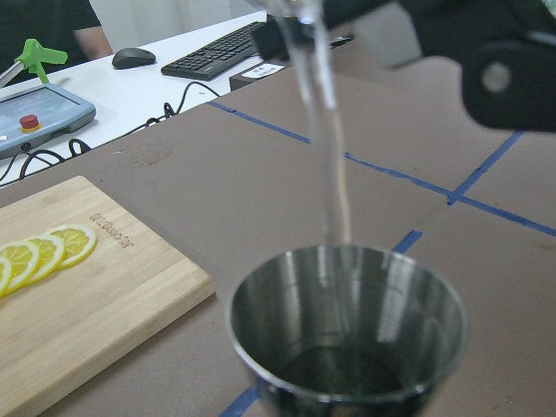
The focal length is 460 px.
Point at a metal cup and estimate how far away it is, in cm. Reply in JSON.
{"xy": [344, 331], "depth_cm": 17.8}
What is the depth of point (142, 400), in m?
0.30
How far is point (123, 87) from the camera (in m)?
1.06
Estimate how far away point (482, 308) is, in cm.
34.4
